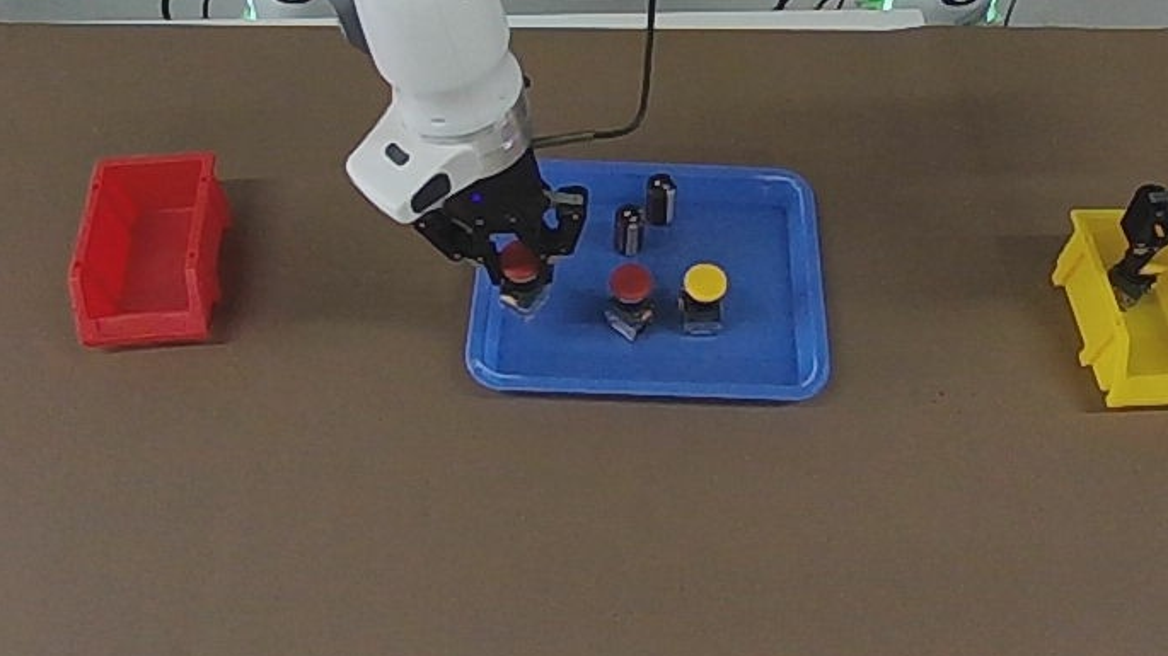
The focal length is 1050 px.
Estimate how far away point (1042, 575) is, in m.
0.874
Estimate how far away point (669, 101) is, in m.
1.177
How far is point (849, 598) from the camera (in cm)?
86.1
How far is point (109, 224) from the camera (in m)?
0.990
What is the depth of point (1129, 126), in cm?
116.7
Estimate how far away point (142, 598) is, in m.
0.851
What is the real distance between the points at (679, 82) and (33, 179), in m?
0.700
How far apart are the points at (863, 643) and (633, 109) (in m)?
0.601
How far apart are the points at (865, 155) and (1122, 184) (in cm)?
27.3
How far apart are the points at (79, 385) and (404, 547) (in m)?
0.351
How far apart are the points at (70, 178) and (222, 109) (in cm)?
16.9
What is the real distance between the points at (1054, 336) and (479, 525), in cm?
56.8
